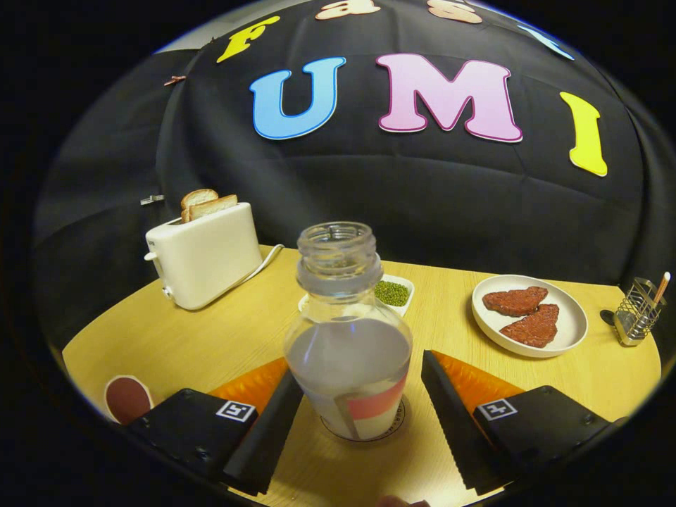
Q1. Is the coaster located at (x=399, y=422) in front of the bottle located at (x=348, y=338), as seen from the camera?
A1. no

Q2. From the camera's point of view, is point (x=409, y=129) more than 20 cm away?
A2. yes

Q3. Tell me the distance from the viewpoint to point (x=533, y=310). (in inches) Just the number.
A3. 9.5

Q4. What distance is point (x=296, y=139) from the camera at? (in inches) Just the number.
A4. 21.3

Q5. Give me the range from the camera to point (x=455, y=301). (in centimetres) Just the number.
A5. 30.3

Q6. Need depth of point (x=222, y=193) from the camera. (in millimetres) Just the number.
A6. 706

